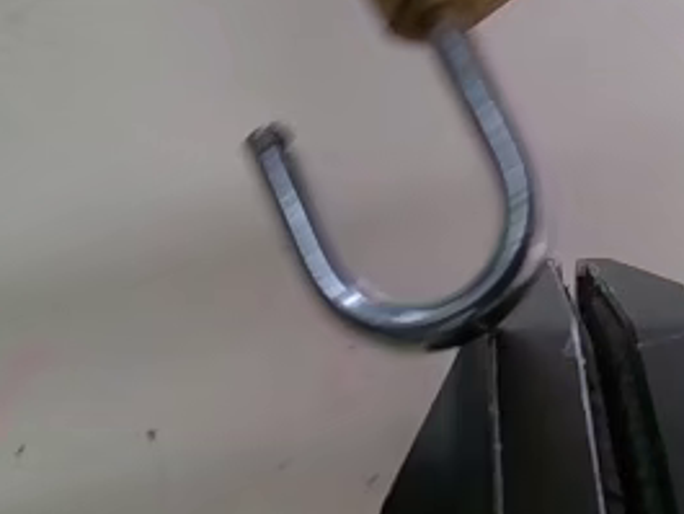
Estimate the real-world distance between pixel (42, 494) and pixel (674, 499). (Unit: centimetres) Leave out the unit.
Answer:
10.6
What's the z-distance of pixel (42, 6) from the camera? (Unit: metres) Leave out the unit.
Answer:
0.190
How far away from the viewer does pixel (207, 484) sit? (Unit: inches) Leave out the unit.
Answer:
5.9
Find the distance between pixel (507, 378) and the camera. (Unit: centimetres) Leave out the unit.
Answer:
7.4
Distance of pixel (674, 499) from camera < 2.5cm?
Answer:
nope
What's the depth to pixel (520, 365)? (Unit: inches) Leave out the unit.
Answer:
2.9
